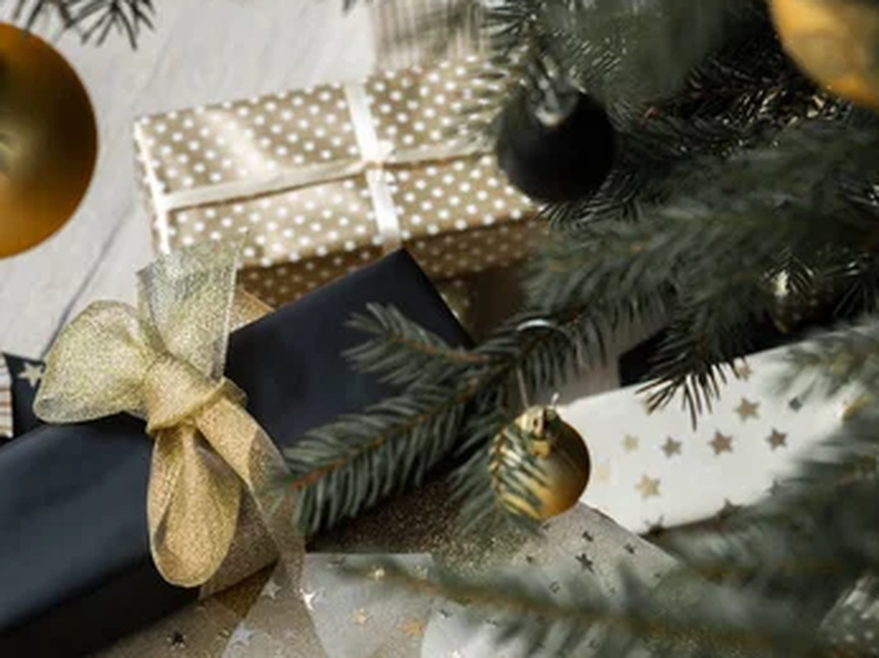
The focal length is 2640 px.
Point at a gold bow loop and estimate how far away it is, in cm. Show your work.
Location: (171, 402)
Edges: (140, 273), (209, 580)
Span in pixels = √((209 - 140)² + (580 - 273)²) = 315 px
True span ≈ 13.0 cm
Depth = focal length × true span / span in pixels = 2640 × 13.0 / 315 = 109.0 cm
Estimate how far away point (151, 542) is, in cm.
106.8
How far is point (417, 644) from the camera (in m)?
1.112
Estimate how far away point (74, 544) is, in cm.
106.9
